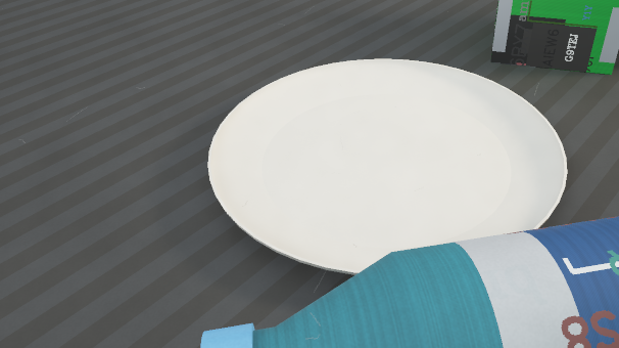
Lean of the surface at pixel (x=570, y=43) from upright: 0°
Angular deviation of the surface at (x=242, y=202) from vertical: 71°
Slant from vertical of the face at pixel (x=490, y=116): 76°
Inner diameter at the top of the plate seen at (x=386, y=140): 6 inches
